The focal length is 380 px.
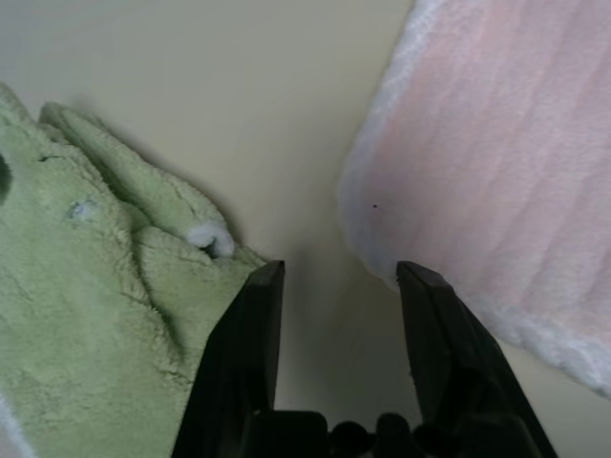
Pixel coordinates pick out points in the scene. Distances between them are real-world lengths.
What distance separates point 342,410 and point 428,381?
3.01 inches

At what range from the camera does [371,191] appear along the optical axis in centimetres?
14.9

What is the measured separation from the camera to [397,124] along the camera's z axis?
14.6cm

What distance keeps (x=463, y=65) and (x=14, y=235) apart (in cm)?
18.7

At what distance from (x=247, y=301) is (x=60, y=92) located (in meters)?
0.208

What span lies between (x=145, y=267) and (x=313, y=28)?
4.72 inches

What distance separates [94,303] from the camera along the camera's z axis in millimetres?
135

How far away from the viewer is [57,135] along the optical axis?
148mm

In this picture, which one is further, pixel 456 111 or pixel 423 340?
pixel 456 111

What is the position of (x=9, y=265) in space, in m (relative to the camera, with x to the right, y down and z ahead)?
(-0.122, 0.013, 0.153)

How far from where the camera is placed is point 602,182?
12.1 centimetres

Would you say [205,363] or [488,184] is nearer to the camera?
[205,363]

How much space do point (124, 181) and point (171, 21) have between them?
0.091m

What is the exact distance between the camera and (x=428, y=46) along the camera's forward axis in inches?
5.59

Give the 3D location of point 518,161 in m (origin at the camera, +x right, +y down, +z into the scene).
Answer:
(0.074, -0.025, 0.130)

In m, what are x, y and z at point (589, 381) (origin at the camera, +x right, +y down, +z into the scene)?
(0.092, 0.048, 0.121)

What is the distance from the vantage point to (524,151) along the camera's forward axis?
0.130 m

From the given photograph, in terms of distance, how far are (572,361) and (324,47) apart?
0.488 feet

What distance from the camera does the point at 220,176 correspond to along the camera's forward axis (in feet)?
0.573

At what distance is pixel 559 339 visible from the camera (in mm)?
124

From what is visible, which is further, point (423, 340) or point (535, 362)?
point (535, 362)
